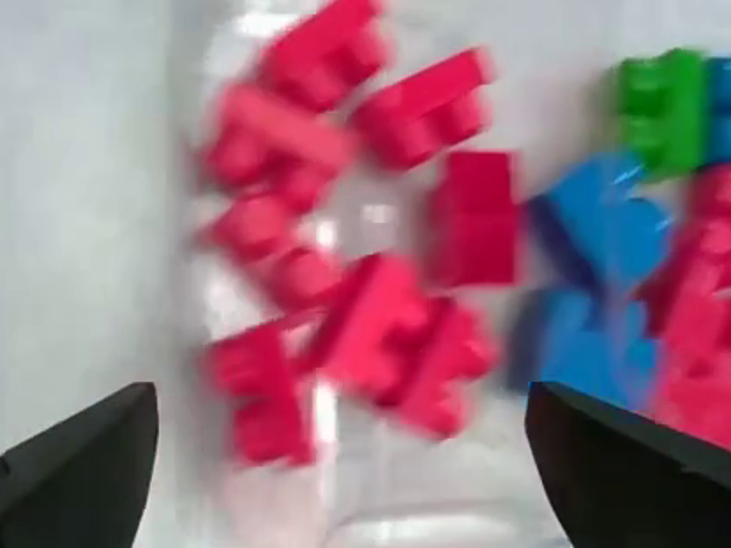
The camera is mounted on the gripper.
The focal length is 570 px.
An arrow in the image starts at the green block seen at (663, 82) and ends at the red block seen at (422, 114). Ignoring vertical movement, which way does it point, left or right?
Left.
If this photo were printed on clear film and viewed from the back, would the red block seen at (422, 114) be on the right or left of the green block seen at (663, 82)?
Right.
